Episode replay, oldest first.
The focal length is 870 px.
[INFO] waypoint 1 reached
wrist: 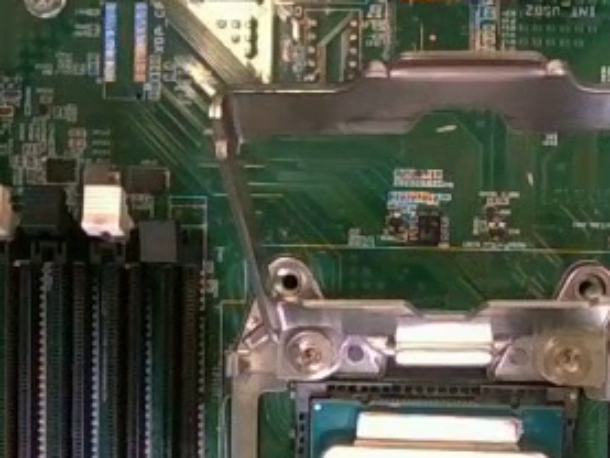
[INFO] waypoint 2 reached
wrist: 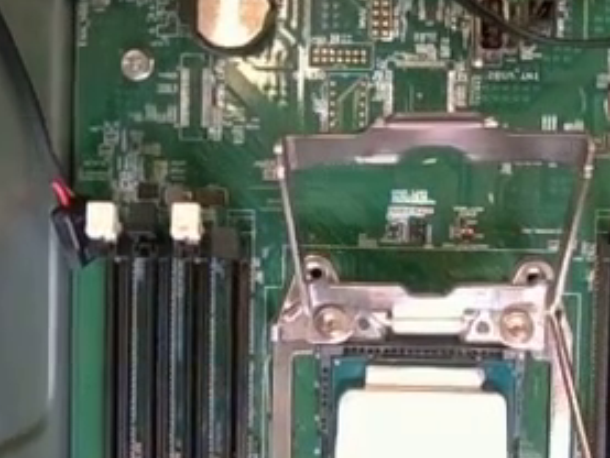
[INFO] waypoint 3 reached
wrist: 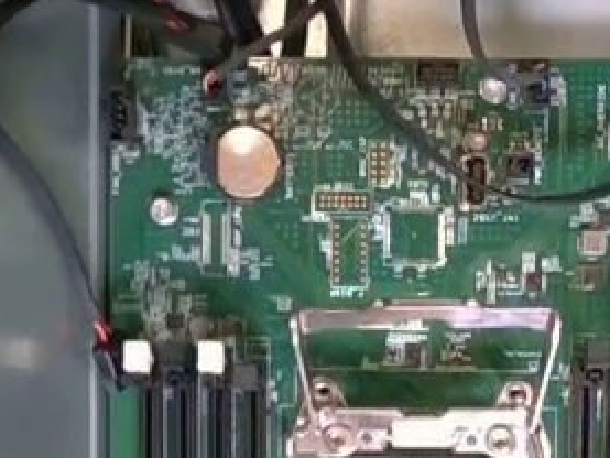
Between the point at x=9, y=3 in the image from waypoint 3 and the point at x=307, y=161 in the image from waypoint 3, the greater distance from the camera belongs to the point at x=307, y=161 in the image from waypoint 3.
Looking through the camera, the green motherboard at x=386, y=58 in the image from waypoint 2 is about 22.1 centimetres away.
